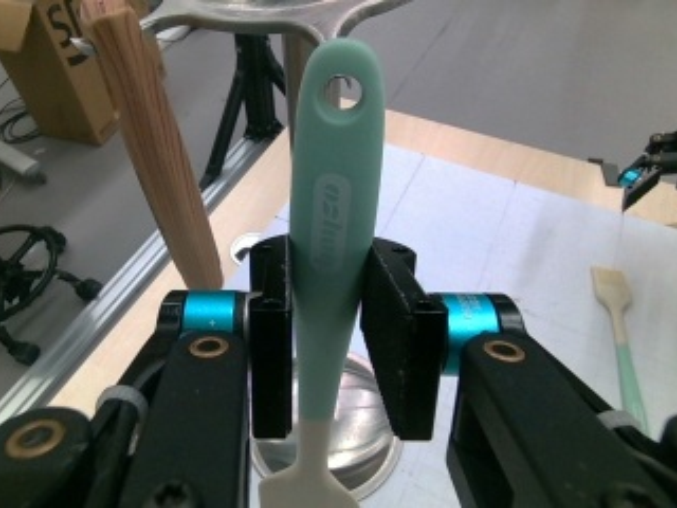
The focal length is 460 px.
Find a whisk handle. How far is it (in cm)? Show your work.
Location: (153, 149)
Opposite edges: (129, 152), (179, 135)
Size in the image = sqrt((179 - 129)^2 + (152 - 135)^2) = 53 px
Actual size ≈ 1.5 cm
Distance = focal length * actual size / size in the image = 460 * 1.5 / 53 = 13.0 cm
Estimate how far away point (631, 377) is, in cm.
42.9
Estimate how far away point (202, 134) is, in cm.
170.9
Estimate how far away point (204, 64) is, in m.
2.005
